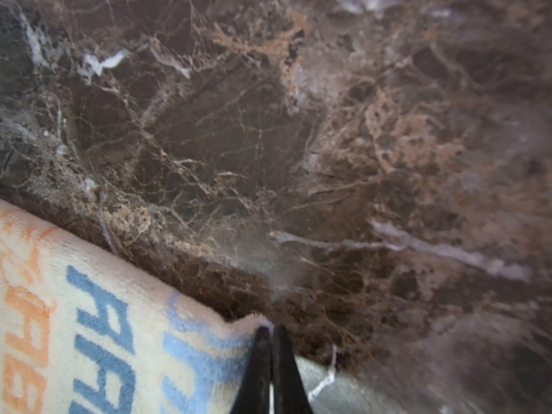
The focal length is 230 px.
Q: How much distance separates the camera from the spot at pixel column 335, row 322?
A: 9.0 centimeters
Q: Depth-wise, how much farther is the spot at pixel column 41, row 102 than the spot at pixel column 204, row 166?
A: 2.3 centimeters
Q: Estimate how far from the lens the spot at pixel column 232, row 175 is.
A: 9.6 centimeters
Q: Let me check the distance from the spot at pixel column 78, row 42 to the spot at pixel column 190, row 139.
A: 7.7 centimeters
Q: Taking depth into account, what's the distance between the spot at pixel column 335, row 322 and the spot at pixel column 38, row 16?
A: 19.8 centimeters
